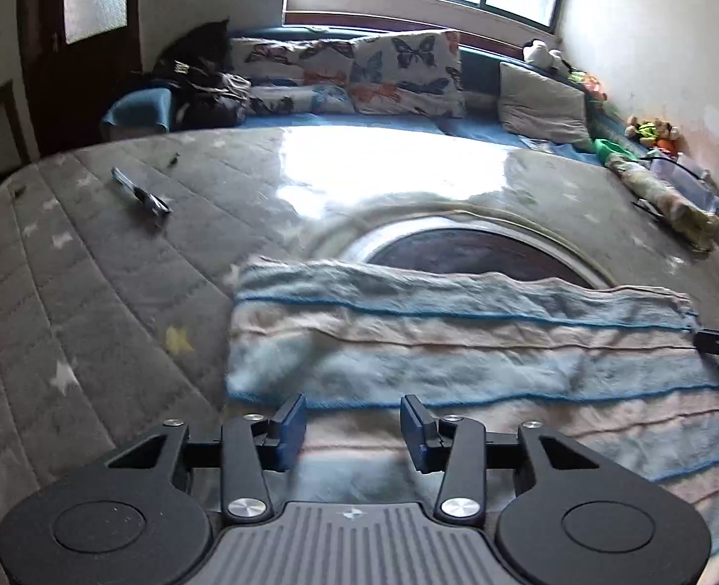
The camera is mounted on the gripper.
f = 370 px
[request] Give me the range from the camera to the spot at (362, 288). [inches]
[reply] 9.1 inches
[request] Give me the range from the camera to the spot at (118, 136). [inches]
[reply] 38.2 inches
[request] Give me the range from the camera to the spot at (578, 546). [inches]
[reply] 1.7 inches
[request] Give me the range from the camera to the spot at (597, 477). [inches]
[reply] 2.4 inches
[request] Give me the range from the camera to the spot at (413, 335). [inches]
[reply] 8.2 inches
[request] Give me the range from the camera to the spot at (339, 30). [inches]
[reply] 60.3 inches
